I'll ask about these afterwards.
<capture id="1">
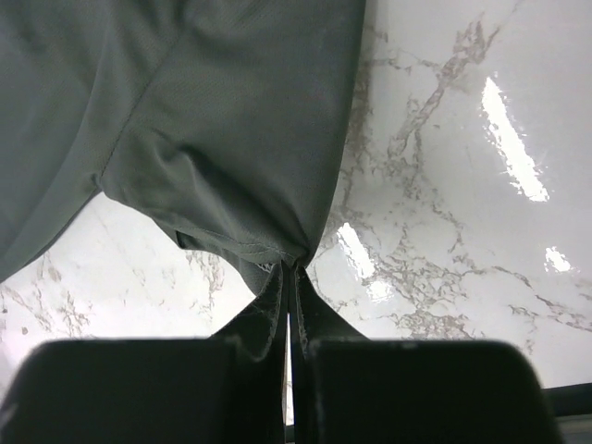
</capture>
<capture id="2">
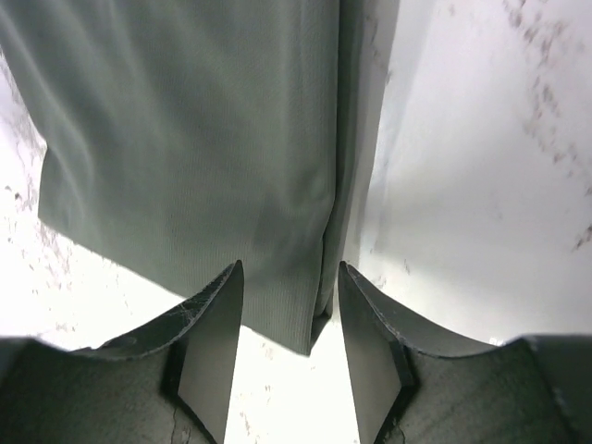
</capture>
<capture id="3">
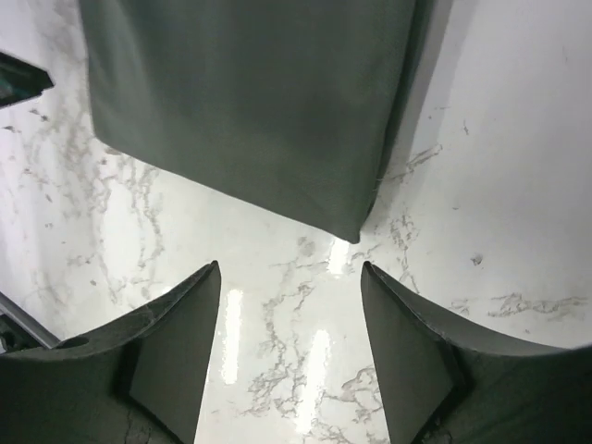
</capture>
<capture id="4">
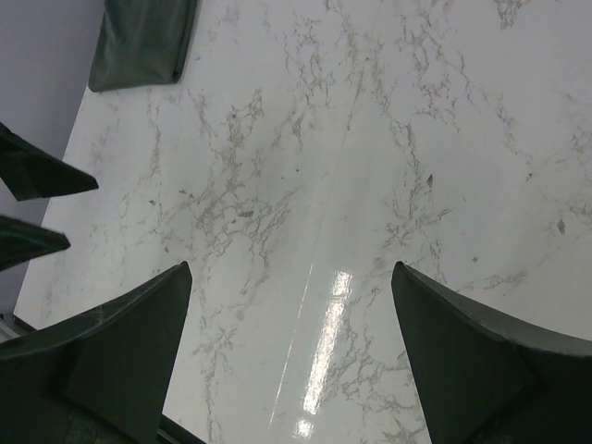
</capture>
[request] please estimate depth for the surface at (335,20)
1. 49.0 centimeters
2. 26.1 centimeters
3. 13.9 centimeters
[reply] 1. 49.0 centimeters
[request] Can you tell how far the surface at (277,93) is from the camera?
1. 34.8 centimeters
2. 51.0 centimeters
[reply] 2. 51.0 centimeters
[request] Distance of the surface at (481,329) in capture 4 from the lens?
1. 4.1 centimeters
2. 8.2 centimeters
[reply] 2. 8.2 centimeters
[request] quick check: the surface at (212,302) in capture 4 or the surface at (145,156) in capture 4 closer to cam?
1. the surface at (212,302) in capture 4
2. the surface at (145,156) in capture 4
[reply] 1. the surface at (212,302) in capture 4
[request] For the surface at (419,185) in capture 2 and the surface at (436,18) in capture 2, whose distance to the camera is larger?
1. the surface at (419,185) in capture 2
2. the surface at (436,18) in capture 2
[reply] 1. the surface at (419,185) in capture 2
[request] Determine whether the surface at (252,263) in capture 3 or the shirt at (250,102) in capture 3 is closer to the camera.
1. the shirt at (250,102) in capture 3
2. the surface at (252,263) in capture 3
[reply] 1. the shirt at (250,102) in capture 3
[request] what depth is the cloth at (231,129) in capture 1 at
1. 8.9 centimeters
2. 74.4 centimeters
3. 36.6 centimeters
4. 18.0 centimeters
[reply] 4. 18.0 centimeters
